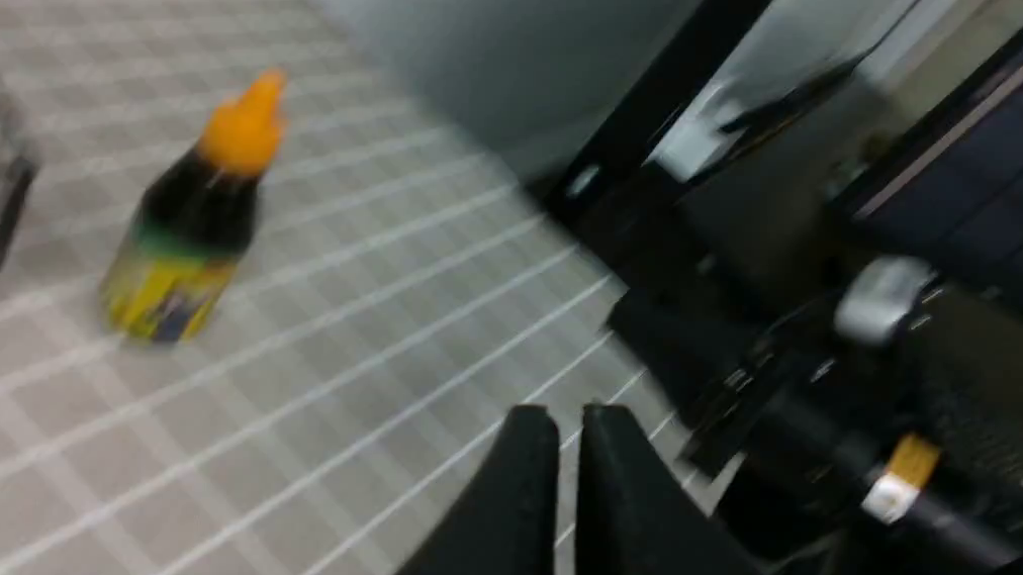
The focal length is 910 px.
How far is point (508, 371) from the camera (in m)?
0.635
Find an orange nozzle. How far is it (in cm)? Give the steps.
Location: (243, 135)
Edge pixels: (222, 169), (282, 73)
Apparent span = sqrt((282 - 222)**2 + (169 - 73)**2) = 113 px
Real span ~ 5.5 cm
Distance from the camera = focal length * real span / apparent span = 910 * 5.5 / 113 = 44.3 cm
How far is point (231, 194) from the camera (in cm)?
43.8
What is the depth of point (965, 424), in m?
0.413
